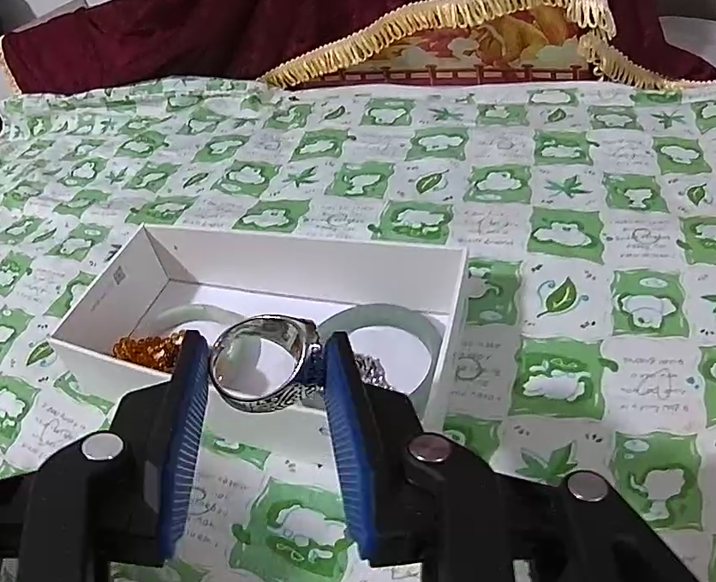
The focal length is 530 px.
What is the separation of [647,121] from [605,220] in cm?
13.5

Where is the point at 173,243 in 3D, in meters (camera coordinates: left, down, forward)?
(0.106, -0.027, 0.290)

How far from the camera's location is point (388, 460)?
8.1 cm

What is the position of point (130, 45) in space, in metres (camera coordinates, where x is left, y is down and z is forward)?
(0.232, -0.253, 0.467)

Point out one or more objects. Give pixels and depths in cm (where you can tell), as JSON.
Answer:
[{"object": "patterned ring", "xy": [269, 363]}, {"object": "white box", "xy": [175, 271], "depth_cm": 30.8}]

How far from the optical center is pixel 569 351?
23.5cm

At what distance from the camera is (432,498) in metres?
0.075

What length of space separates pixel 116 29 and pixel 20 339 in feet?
1.167

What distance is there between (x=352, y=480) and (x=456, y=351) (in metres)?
0.156

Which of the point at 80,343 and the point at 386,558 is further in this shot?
the point at 80,343

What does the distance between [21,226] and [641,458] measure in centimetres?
47.2

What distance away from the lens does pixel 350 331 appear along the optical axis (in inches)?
10.42

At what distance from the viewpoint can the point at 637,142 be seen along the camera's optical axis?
33.8 cm

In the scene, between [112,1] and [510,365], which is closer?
[510,365]

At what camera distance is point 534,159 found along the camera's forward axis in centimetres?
34.7

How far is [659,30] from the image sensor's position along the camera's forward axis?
1.214ft

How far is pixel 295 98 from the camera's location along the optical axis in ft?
1.599

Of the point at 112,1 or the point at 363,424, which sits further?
the point at 112,1
